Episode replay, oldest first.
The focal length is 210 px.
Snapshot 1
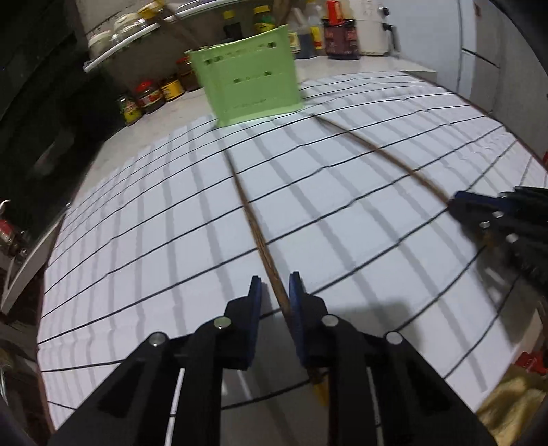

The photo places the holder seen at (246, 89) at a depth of 24.4 centimeters.
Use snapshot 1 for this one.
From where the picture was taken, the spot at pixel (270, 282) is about 13.3 centimeters away.
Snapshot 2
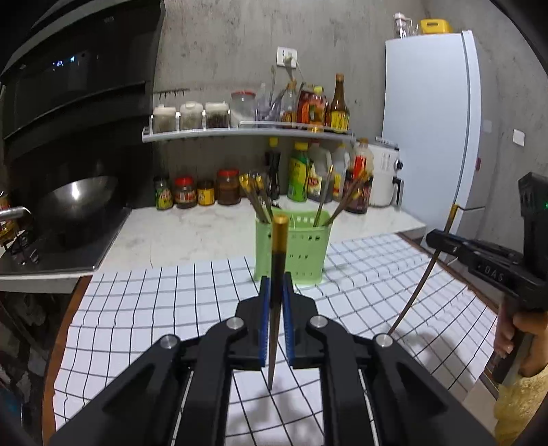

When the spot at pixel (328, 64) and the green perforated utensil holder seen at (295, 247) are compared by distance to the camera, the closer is the green perforated utensil holder seen at (295, 247).
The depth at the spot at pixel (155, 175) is 70.1 centimeters.
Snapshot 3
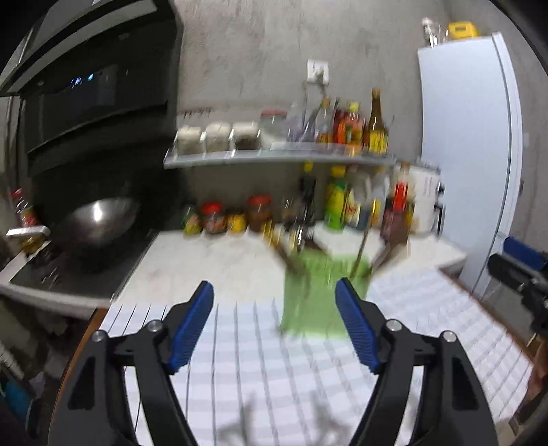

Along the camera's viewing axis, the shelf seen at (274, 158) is 60.0 centimeters out.
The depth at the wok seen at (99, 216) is 61.0 centimeters.
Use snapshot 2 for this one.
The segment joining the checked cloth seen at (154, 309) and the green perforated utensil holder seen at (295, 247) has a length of 28.3 centimeters.
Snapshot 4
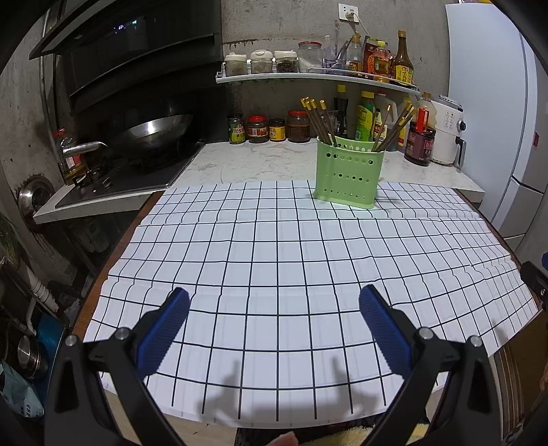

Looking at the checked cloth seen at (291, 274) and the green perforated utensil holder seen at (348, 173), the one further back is the green perforated utensil holder.
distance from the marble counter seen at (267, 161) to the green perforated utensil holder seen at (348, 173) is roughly 32.3 centimeters
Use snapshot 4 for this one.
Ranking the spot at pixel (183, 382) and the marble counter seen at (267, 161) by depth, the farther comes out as the marble counter seen at (267, 161).
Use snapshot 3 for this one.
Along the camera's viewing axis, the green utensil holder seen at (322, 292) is 30.3 centimeters out.
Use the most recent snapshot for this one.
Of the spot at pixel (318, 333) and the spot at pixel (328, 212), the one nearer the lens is the spot at pixel (318, 333).
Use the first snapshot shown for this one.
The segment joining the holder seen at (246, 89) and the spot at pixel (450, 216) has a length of 28.3 centimeters.
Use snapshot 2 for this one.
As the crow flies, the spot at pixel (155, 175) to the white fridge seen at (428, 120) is 116.5 centimeters.
